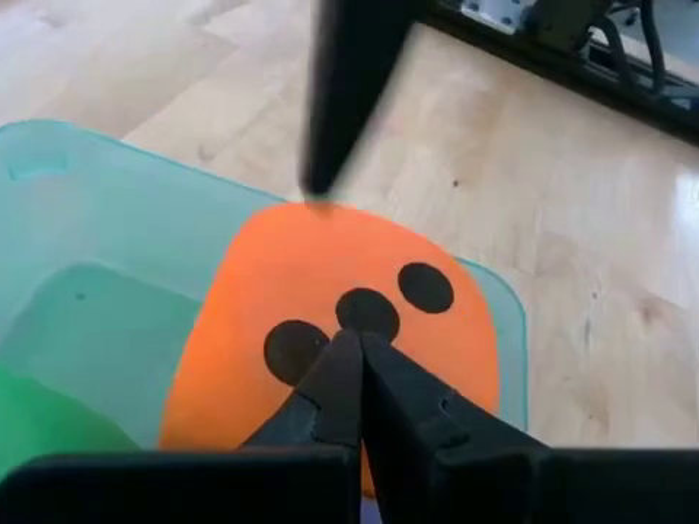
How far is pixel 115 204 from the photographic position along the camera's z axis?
19.1cm

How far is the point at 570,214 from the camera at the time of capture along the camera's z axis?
0.264m

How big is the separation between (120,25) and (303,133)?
0.123 m

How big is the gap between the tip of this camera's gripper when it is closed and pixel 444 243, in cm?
13.0

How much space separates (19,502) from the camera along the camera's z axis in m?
0.034

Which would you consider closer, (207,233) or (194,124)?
(207,233)

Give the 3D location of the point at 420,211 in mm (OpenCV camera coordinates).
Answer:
(34, -25, 236)

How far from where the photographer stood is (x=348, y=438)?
6.2cm

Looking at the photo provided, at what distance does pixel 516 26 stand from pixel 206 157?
0.262 m

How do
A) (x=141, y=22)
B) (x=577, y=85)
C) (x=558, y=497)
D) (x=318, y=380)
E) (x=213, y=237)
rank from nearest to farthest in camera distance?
(x=558, y=497), (x=318, y=380), (x=213, y=237), (x=141, y=22), (x=577, y=85)

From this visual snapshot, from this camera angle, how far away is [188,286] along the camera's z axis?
18.1cm

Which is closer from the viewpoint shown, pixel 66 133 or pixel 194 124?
pixel 66 133

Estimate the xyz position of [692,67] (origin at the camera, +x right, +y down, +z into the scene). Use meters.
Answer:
(0.260, -0.148, 0.379)

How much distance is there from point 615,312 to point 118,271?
0.737 feet

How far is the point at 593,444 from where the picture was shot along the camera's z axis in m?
0.192

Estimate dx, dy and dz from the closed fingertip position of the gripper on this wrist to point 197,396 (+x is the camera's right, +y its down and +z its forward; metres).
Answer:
(-0.033, 0.008, -0.015)

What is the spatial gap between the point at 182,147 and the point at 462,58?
20.1cm

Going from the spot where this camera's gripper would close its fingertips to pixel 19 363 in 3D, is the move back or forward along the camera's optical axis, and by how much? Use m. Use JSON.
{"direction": "forward", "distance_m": 0.040}

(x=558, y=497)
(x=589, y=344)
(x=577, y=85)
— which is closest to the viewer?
(x=558, y=497)

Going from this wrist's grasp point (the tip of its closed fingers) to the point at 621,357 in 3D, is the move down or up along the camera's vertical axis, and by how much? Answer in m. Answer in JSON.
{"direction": "down", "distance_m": 0.023}

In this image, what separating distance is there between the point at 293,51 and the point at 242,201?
0.121 metres

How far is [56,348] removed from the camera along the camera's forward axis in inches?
6.11

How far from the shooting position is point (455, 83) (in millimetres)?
302

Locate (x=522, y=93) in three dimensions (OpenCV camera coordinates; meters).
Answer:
(0.111, -0.109, 0.316)

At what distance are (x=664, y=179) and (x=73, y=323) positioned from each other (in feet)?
1.095

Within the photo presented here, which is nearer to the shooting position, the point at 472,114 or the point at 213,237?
the point at 213,237

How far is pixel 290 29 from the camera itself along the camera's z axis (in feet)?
0.953
